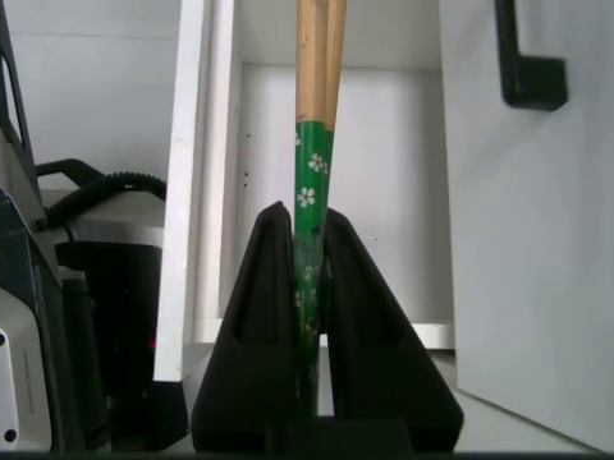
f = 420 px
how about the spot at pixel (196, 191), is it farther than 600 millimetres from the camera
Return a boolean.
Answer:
false
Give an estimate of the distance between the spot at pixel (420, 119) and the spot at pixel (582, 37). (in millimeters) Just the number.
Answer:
295
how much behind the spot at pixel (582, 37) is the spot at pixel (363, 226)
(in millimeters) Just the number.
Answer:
272
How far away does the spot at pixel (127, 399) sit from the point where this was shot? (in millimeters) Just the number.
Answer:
572
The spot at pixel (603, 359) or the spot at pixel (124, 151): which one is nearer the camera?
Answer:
spot at pixel (603, 359)
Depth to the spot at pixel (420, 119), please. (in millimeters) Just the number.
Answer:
480
